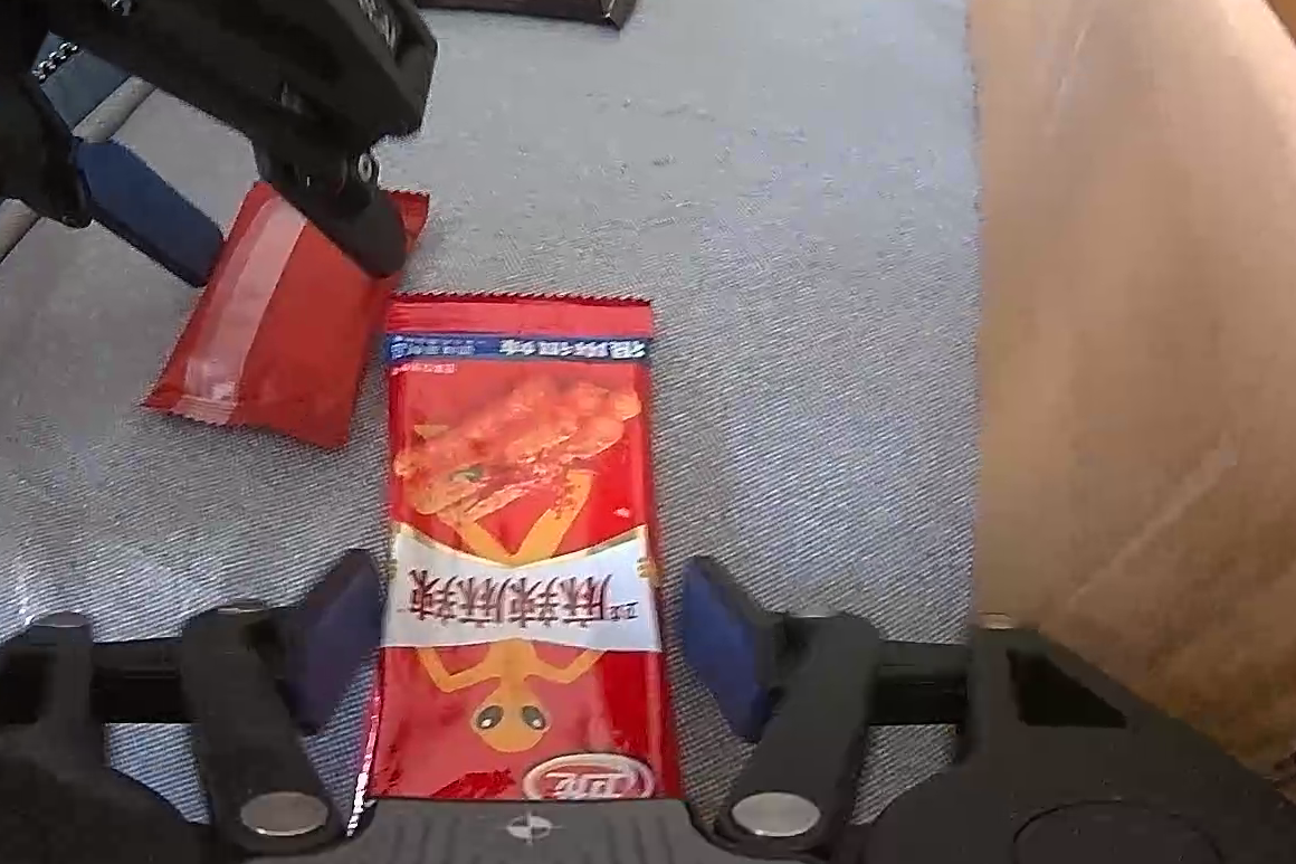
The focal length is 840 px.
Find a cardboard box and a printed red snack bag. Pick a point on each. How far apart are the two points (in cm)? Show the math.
Cardboard box: pixel (1207, 330), depth ≈ 8.0 cm
Printed red snack bag: pixel (524, 653), depth ≈ 12.7 cm
Offset across the image ≈ 10.0 cm
Depth offset = 12.7 − 8.0 = 4.7 cm
Straight-line distance = √(offset across the image² + depth offset²) = √(10.0² + 4.7²) = 11.0 cm
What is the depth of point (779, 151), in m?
0.246
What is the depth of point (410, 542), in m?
0.140
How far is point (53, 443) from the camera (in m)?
0.195
